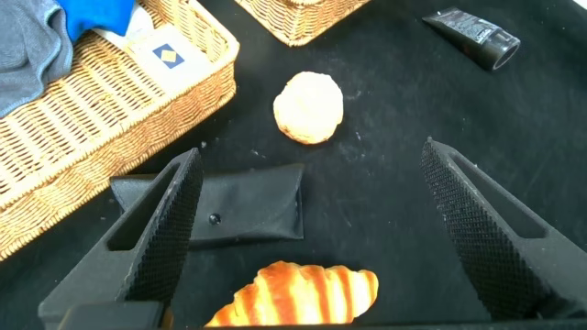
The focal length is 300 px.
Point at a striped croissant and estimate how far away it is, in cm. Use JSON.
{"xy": [303, 295], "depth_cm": 22.8}
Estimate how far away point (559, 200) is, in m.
0.362
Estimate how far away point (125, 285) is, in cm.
6.2
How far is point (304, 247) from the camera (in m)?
0.288
